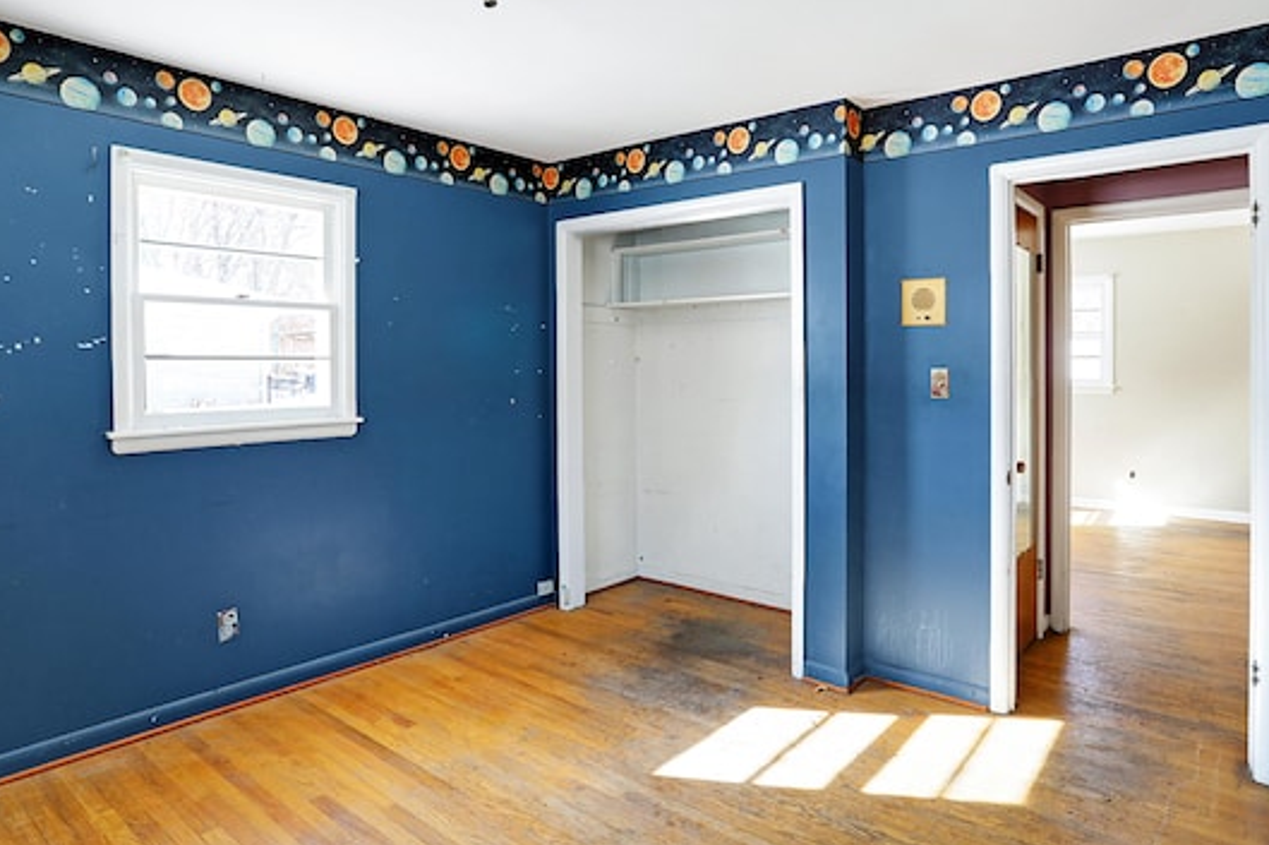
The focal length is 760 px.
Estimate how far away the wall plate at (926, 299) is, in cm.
321.5
